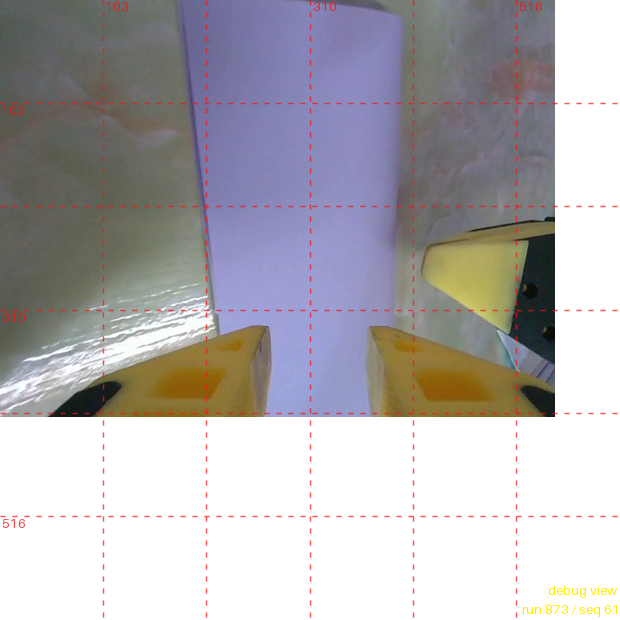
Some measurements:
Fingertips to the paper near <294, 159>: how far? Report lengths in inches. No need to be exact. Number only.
3
